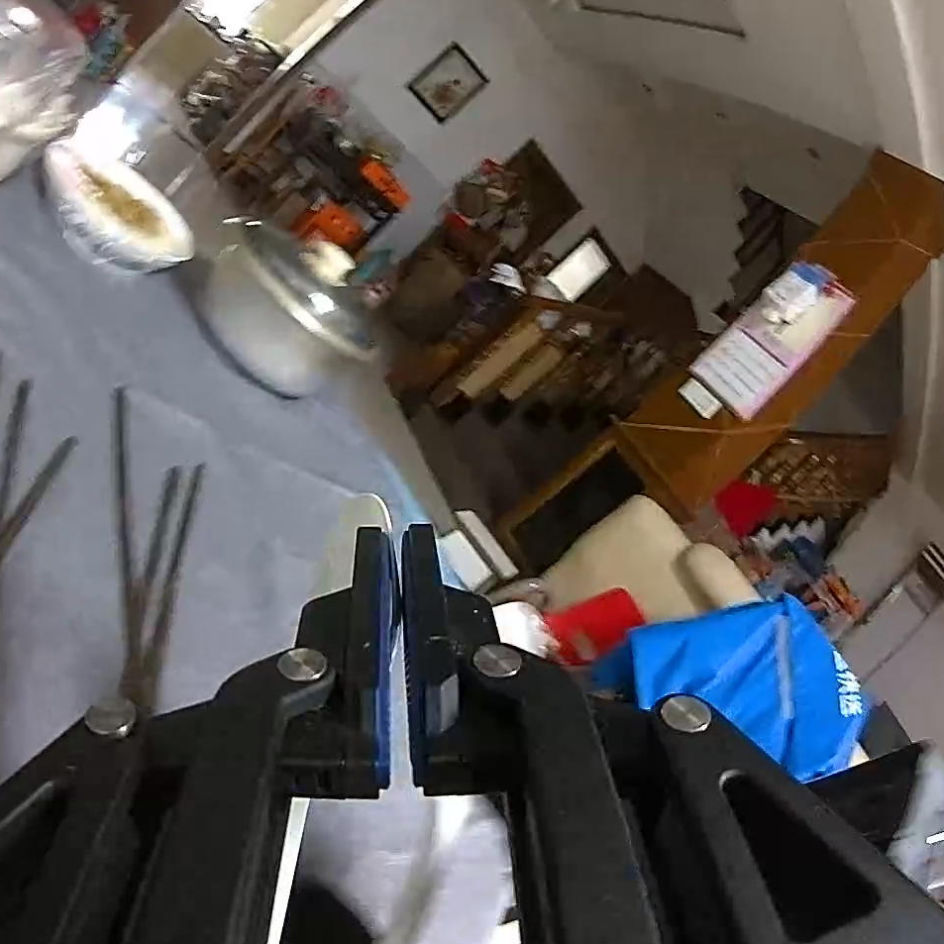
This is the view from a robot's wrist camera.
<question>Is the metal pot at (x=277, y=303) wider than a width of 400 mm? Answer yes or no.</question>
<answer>no</answer>
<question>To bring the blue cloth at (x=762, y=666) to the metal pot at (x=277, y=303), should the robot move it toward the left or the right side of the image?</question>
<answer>left</answer>
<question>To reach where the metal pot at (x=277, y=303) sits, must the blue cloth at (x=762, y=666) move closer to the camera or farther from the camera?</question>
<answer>closer</answer>
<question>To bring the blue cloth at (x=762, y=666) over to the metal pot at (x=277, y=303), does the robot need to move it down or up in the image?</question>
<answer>up</answer>
